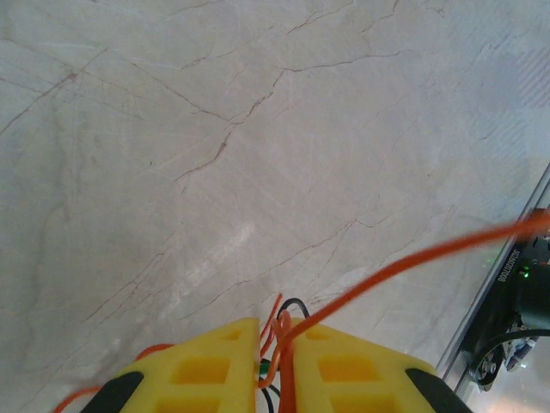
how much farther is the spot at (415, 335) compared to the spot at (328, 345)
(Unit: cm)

16

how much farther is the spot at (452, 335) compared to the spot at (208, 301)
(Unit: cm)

14

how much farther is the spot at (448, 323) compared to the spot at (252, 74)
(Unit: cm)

13

